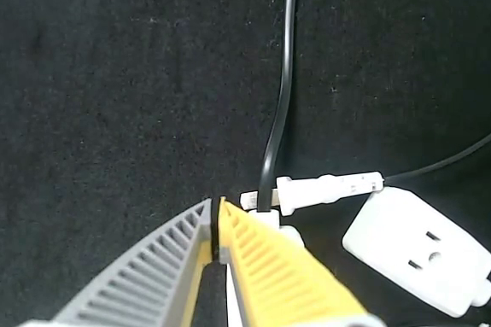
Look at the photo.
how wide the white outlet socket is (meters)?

0.029 m

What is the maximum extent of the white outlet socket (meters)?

0.057 m

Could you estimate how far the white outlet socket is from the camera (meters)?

0.135 m

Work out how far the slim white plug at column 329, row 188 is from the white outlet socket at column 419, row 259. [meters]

0.039 m

